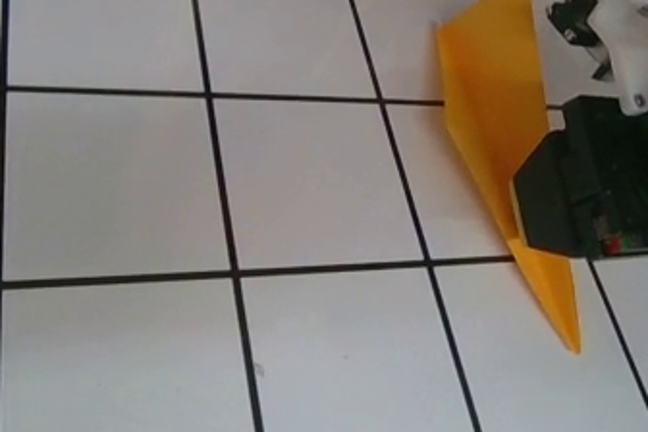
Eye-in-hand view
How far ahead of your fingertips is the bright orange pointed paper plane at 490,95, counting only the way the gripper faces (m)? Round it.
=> 0.33m
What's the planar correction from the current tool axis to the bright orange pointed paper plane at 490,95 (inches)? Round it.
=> right: 4in, down: 4in
